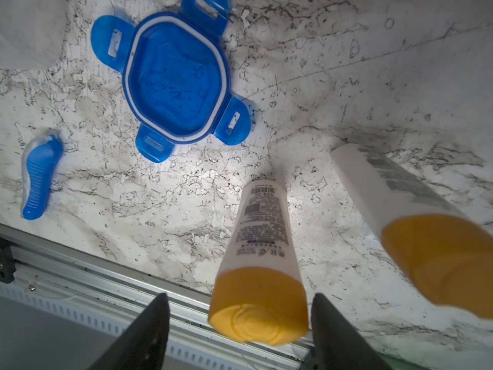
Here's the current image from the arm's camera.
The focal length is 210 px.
Operator: how far sideways is the white bottle at 257,226 from the tool tip
In millimetres, please.
Robot: Right by 8 millimetres.
Operator: How far forward along the gripper's axis does the white bottle at 257,226 sit relative to the gripper's fingertips? In millimetres, please.
Robot: Roughly 40 millimetres.
